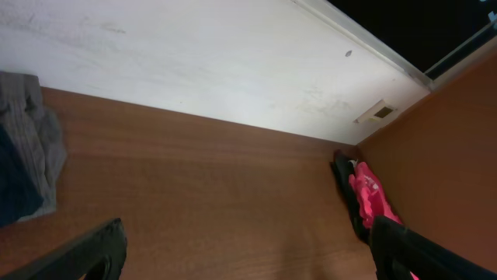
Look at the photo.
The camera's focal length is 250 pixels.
<question>Side of the navy cloth located at x=21, y=201 with respect to the end effector: left or right?</question>
<answer>Left.</answer>
<question>how far ahead along the gripper direction is the navy cloth located at x=21, y=201
No need to be exact.</question>
<answer>Approximately 18 cm.</answer>
